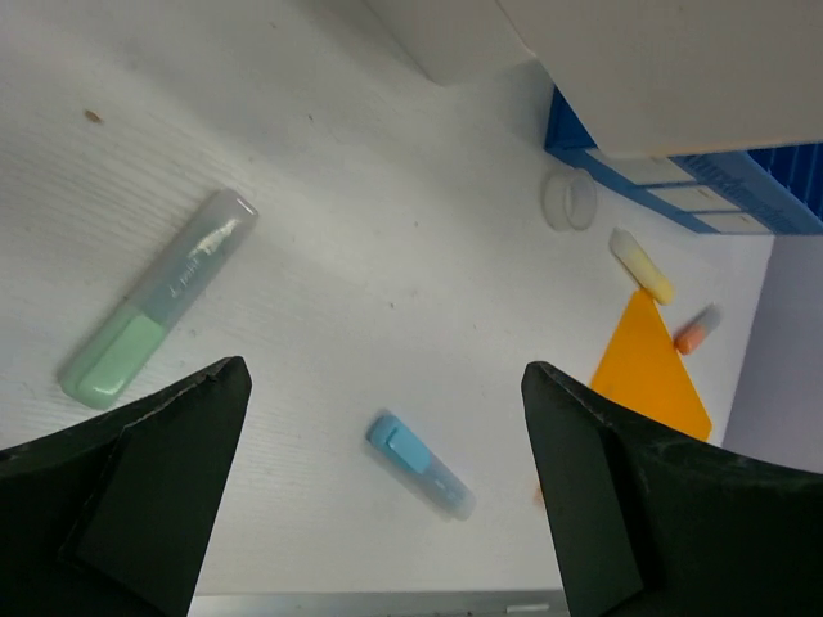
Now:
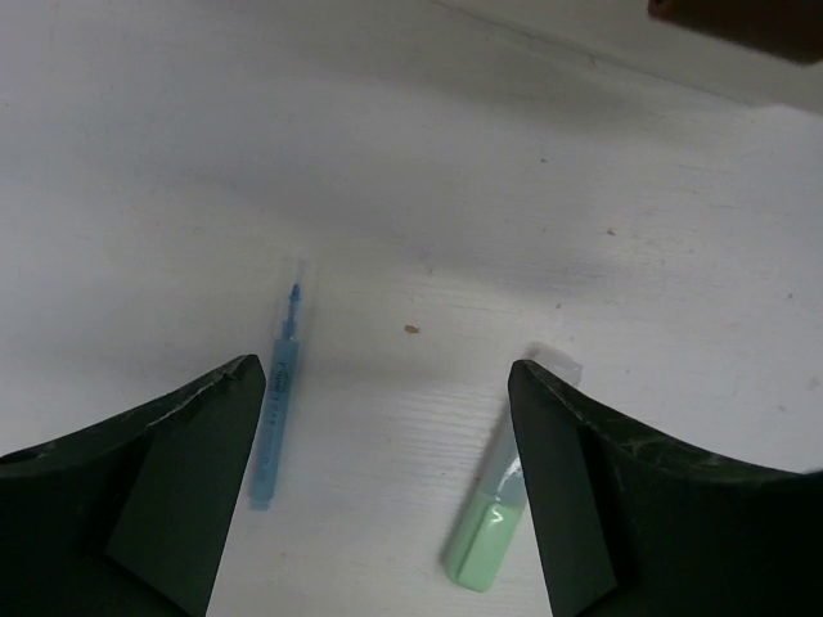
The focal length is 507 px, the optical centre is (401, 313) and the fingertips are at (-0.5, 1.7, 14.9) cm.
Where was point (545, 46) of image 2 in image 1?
out of view
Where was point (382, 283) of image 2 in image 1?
[68, 50]
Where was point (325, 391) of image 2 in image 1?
out of view
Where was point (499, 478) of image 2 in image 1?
[151, 295]
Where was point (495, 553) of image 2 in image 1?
[127, 368]
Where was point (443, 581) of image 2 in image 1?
[50, 401]
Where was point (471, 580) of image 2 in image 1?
[88, 394]
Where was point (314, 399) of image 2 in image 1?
out of view
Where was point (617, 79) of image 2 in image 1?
out of view
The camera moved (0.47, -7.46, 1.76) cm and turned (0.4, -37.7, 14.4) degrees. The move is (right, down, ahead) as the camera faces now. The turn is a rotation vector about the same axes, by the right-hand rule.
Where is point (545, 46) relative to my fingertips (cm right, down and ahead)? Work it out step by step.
Match in image 1: out of view, so can't triangulate
Depth ≈ 23.7 cm
Right of the camera = (x − centre x) × depth / focal length = (545 − 401) × 23.7 / 507 = 6.7 cm
Down from the camera = (y − centre y) × depth / focal length = (46 − 313) × 23.7 / 507 = -12.5 cm
Offset = (right, down, depth) − fingertips = (6.7, -12.5, 23.7) − (-0.5, 1.7, 14.9) = (7.2, -14.2, 8.8) cm
Between the fingers? no
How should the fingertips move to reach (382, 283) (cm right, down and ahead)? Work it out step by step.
Match in image 1: (68, 50)
Lens distortion: small
Corrected for the turn = (68, 50) rotated by (-0.4, 37.7, -14.4) degrees = (395, 139)
Parallax in y = 139 − 283 = -144 px
Pixels from centre = 139 − 313 = -174 px
Depth = (focal length × move down − pixels from centre × move ahead) / parallax = (507 × (-7.46) − (-174) × 1.76) / (-144) = (-3782.22 − (-306.24)) / (-144) = -3475.98 / (-144) = 24.1 cm
Right of the camera = (x − centre x) × depth / focal length = (382 − 401) × 24.1 / 507 = -0.9 cm
Down from the camera = (y − centre y) × depth / focal length = (283 − 313) × 24.1 / 507 = -1.4 cm
Offset = (right, down, depth) − fingertips = (-0.9, -1.4, 24.1) − (-0.5, 1.7, 14.9) = (-0.4, -3.1, 9.2) cm
Between the fingers? no
